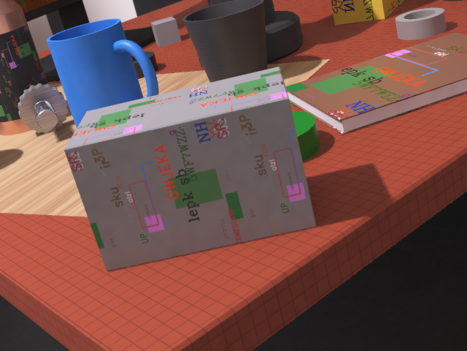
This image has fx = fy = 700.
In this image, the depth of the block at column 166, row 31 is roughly 970mm.
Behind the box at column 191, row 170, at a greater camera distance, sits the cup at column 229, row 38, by 273mm.
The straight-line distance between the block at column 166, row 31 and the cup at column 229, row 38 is 332mm.
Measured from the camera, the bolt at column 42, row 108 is 667mm away.
